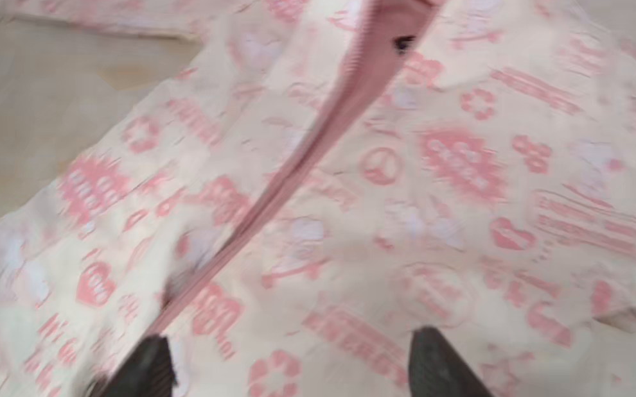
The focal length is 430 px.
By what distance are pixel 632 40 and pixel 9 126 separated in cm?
57.9

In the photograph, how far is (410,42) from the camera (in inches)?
15.94

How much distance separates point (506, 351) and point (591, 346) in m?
0.05

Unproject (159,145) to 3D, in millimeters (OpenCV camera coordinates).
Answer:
(-123, -39, 322)

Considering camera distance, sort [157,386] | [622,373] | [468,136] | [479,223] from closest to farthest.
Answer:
[157,386] < [622,373] < [479,223] < [468,136]

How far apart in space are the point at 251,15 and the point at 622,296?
0.35 metres

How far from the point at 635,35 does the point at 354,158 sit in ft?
1.03

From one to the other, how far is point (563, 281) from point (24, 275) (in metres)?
0.35

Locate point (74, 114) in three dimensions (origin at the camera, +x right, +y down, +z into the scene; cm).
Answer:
(-21.4, -6.9, 35.6)

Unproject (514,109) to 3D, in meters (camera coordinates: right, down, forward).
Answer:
(0.159, -0.070, 0.359)

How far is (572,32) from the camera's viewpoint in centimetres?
36.9

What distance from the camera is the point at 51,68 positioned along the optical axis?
378mm

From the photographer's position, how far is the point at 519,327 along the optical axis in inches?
11.25

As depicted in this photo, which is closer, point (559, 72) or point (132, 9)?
point (559, 72)

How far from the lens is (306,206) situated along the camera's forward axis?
32.4cm

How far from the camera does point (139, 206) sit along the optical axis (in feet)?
0.99

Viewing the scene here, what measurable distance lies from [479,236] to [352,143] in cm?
11.1

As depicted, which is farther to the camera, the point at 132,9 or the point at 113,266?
the point at 132,9

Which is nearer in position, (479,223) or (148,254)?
(148,254)

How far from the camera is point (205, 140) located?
0.33 m

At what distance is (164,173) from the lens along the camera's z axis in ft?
1.01

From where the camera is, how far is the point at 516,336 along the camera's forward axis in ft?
0.94

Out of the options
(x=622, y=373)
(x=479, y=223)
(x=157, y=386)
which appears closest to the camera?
(x=157, y=386)
